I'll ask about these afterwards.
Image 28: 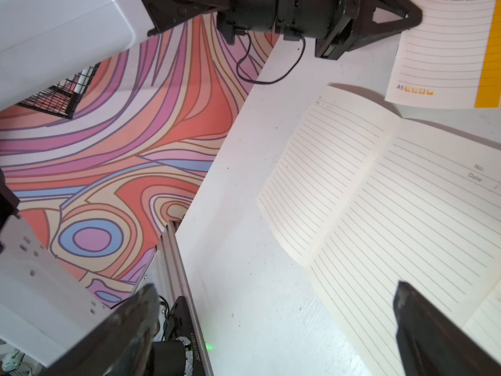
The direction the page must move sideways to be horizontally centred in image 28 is left.
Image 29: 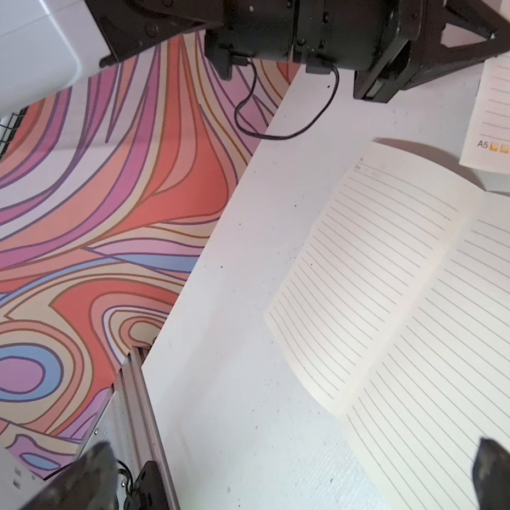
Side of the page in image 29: right.
